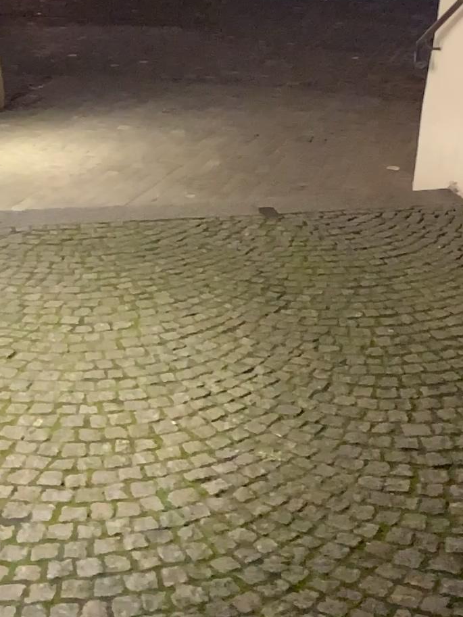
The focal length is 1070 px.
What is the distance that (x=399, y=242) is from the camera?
4.14 m

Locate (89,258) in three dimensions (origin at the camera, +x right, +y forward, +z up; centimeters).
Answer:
(-52, 398, 19)

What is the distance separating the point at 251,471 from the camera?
8.35 feet

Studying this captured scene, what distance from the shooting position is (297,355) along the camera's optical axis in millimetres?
3177

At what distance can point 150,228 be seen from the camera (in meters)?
4.33

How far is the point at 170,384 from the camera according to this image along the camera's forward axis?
2.98 metres

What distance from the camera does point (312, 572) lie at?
217 centimetres

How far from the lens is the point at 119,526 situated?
2316 mm

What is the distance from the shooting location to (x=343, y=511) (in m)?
2.38

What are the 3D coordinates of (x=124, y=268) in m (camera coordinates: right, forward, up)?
(-0.38, 3.88, 0.15)

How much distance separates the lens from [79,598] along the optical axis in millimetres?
2081
